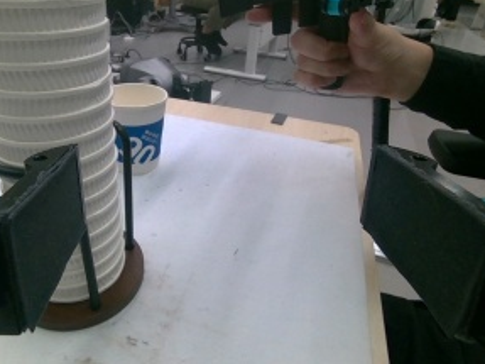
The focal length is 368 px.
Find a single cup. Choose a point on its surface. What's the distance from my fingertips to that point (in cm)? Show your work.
Where the fingertips would meet: pixel (222, 185), depth: about 11.4 cm
Single cup: pixel (139, 127), depth: about 40.5 cm
Ahead = object depth - fingertip depth = 40.5 - 11.4 = 29.1 cm
Right of the fingertips: about -6.7 cm
Down from the fingertips: about -4.4 cm
Total distance = sqrt(ahead^2 + right^2 + down^2) = sqrt(29.1^2 + (-6.7)^2 + (-4.4)^2) = 30.2 cm
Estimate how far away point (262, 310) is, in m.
0.29
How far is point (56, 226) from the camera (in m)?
0.08
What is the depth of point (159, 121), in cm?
41.7
